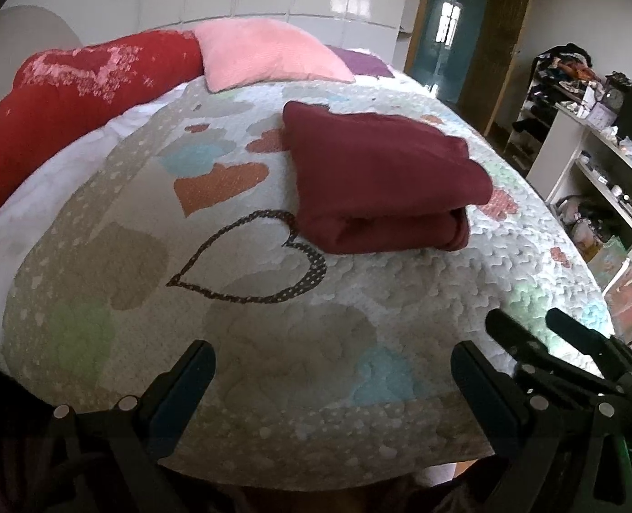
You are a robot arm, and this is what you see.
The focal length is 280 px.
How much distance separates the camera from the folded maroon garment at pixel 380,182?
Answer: I'd say 0.210 m.
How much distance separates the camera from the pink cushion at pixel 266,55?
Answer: I'd say 0.551 m.
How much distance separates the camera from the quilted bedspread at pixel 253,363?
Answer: I'd say 0.169 m.
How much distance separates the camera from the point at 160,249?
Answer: I'd say 0.221 m.
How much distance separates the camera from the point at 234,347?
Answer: I'd say 0.175 m.
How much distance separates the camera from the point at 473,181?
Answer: I'd say 0.203 m.
